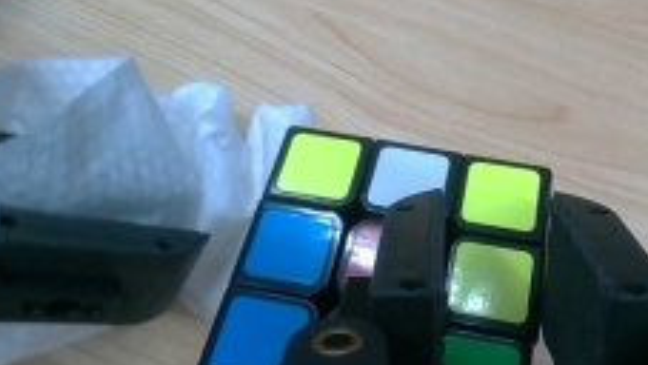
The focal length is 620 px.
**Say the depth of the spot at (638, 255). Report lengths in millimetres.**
Somewhere near 75 mm.

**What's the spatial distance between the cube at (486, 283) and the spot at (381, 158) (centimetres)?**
roughly 3.0 cm

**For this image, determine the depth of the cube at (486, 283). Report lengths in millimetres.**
The camera is 90 mm from the cube at (486, 283).

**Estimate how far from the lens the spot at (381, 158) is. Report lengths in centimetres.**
About 10.8 cm from the camera.

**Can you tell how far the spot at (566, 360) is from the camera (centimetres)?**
Maybe 8.1 cm.

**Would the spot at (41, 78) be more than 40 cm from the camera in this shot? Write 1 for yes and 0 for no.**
0

